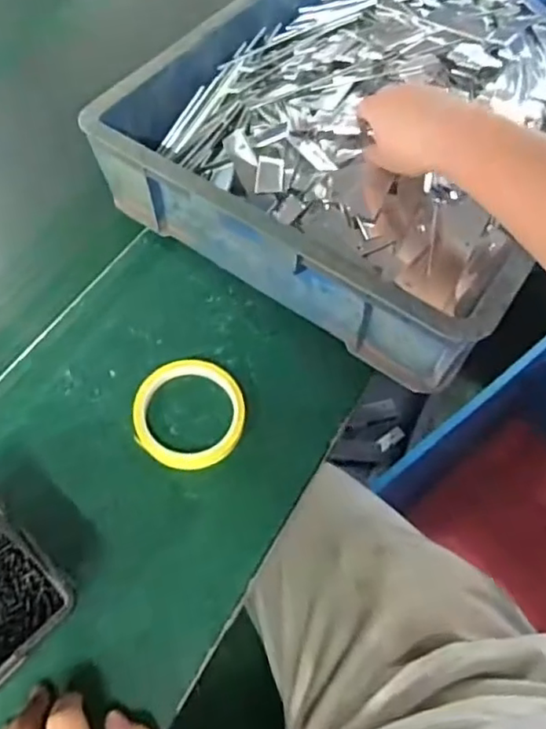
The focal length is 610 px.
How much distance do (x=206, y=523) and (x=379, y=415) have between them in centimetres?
86.4

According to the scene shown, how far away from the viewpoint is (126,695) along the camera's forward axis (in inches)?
18.37

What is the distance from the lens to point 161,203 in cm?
58.8

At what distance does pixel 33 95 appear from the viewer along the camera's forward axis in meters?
1.01

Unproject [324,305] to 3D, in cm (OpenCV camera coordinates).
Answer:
(4.5, -5.8, 54.7)

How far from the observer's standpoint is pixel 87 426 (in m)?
0.55

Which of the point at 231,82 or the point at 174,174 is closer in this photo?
the point at 174,174

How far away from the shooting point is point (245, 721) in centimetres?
115.3

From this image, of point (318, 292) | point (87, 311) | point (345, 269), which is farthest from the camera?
point (87, 311)

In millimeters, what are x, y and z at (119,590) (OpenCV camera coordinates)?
(-117, 163, 497)

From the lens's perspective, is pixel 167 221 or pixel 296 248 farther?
pixel 167 221

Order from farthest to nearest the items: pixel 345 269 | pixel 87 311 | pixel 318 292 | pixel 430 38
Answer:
pixel 430 38 → pixel 87 311 → pixel 318 292 → pixel 345 269

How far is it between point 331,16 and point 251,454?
0.53 meters

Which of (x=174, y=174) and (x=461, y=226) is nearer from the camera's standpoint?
(x=174, y=174)

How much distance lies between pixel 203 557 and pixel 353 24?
597 millimetres

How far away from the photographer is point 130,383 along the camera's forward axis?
1.867 ft

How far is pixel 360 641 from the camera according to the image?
622 millimetres

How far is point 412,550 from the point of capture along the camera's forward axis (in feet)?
2.10

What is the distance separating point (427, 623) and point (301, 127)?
1.613 feet

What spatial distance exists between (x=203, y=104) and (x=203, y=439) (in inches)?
14.05

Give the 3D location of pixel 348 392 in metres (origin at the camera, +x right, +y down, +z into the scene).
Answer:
(0.066, 0.019, 0.555)

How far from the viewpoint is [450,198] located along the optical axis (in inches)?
21.94

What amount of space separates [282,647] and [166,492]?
10.65 inches
